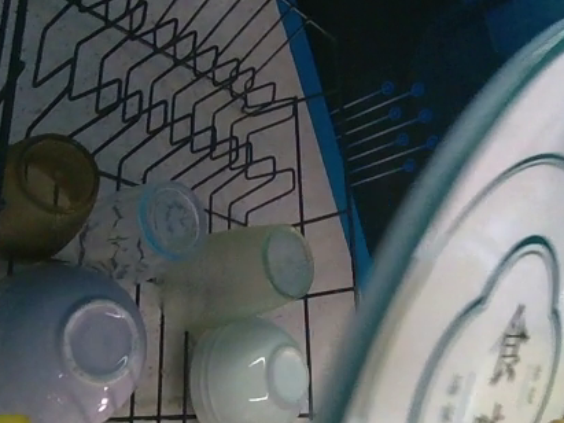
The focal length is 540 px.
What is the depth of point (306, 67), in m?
0.788
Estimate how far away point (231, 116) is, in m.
0.604
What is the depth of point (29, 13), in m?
0.434
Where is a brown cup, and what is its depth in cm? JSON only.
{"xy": [33, 195], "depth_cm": 30.1}
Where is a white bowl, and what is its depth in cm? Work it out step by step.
Pixel: (244, 381)
Edges: (189, 396), (306, 366)
Apparent span = √((306 - 189)² + (396 - 366)²) = 121 px
True span ≈ 10.1 cm
Distance from the camera = focal length · true span / apparent span = 540 · 10.1 / 121 = 45.1 cm
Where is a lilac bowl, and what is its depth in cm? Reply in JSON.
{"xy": [61, 353], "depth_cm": 30.3}
